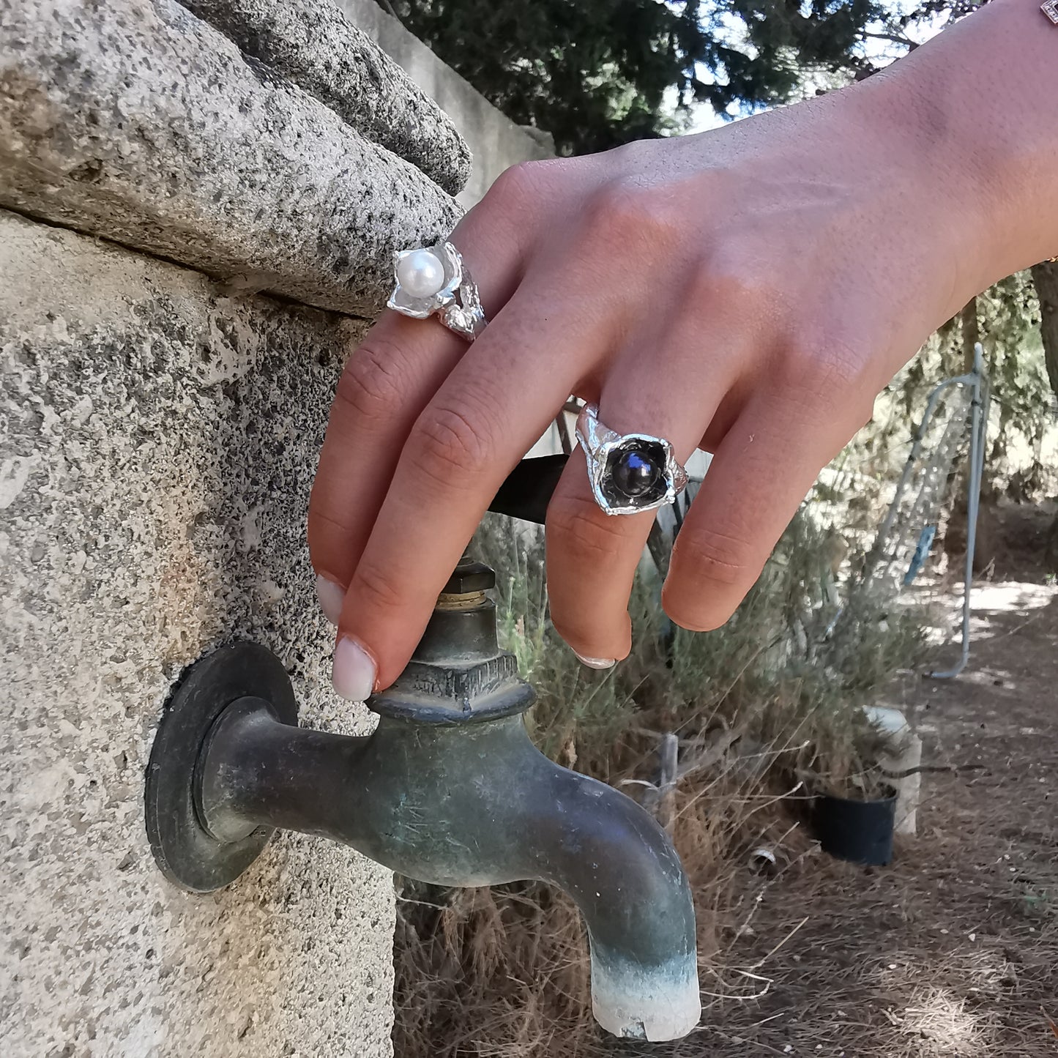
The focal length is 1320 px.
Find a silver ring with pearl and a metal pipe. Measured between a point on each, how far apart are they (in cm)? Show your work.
Silver ring with pearl: pixel (627, 466), depth ≈ 24.2 cm
Metal pipe: pixel (475, 834), depth ≈ 27.7 cm
Gap in the image plane ≈ 8.1 cm
Depth gap = 27.7 − 24.2 = 3.5 cm
Distance = √(gap in the image plane² + depth gap²) = √(8.1² + 3.5²) = 8.8 cm
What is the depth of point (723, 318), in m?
0.24
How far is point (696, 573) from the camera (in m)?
0.25
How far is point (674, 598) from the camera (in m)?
0.26
